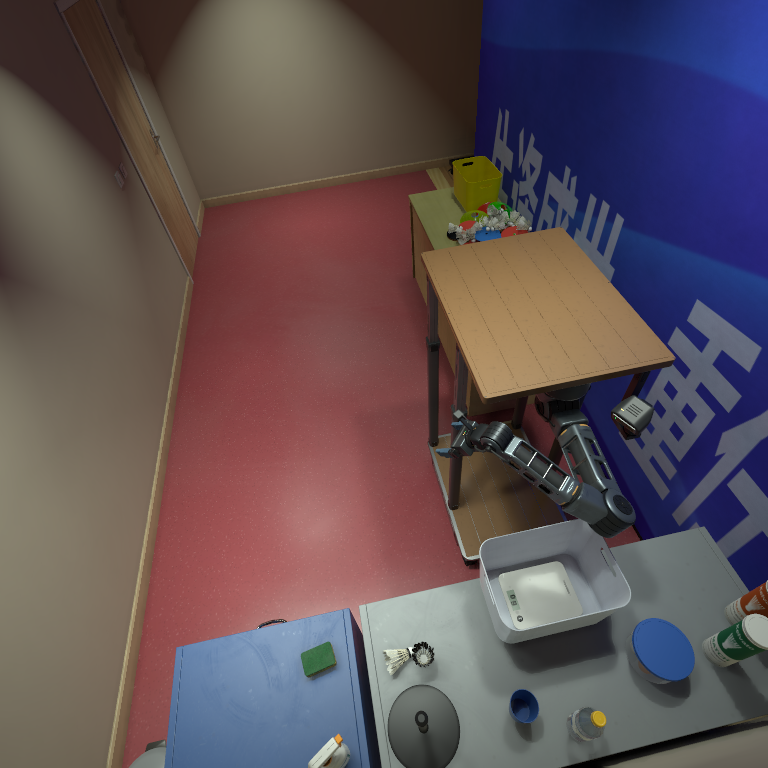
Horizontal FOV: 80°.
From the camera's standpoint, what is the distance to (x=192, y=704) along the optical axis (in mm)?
1350

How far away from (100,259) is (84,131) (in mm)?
835

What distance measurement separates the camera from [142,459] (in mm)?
2688

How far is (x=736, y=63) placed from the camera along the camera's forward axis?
4.443 feet

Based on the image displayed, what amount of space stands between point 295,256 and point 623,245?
3117mm

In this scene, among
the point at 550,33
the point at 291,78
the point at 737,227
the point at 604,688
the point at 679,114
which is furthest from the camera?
the point at 291,78

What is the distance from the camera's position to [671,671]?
122.6cm

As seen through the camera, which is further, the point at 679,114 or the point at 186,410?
the point at 186,410

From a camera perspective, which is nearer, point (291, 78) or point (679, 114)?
point (679, 114)

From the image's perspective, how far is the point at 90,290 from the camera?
2.491 meters

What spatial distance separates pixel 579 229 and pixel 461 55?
11.059ft

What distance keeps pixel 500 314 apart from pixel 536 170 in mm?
1649

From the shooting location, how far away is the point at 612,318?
1458mm

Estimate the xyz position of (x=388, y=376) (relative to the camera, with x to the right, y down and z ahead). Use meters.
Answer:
(0.032, -0.054, 3.295)

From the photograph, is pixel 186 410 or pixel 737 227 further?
pixel 186 410

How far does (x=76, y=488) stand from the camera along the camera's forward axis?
2.046 meters

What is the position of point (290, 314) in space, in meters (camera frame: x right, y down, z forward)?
(-0.785, -0.584, 3.850)

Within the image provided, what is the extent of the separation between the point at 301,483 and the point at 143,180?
2.673 meters

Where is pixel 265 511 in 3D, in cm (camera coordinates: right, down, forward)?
(-69.3, 74.6, 268.2)

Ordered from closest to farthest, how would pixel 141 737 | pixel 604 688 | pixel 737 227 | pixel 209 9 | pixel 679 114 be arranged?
pixel 604 688 < pixel 737 227 < pixel 679 114 < pixel 141 737 < pixel 209 9

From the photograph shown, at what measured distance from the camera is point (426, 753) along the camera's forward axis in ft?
4.023

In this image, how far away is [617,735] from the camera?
1221 mm

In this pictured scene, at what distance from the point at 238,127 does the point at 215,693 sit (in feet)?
16.351
